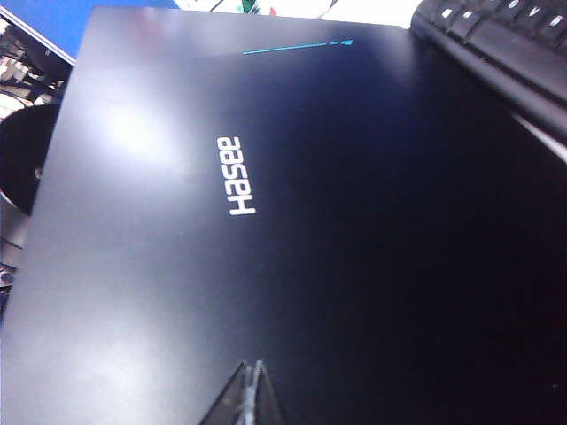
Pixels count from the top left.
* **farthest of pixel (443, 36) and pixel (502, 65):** pixel (443, 36)
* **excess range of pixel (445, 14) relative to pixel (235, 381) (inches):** 8.3
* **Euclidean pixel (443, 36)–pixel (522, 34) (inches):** 2.1
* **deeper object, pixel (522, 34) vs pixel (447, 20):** pixel (447, 20)
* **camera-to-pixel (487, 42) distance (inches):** 10.3
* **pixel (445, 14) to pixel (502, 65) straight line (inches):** 3.0
